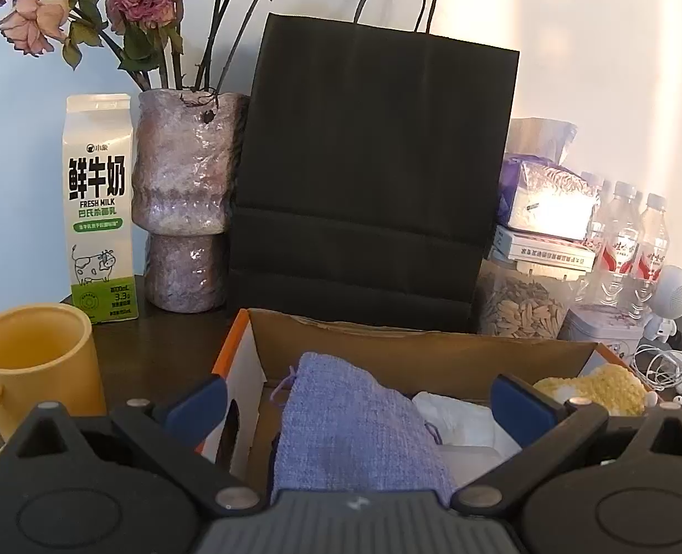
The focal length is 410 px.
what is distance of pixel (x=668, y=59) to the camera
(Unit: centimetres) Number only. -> 41
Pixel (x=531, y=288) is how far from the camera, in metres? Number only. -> 0.42
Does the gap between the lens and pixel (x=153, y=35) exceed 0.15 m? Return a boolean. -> True
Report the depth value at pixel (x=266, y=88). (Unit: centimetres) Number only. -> 37
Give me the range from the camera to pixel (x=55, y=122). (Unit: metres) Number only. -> 0.47
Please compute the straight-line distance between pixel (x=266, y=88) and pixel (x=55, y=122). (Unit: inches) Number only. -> 15
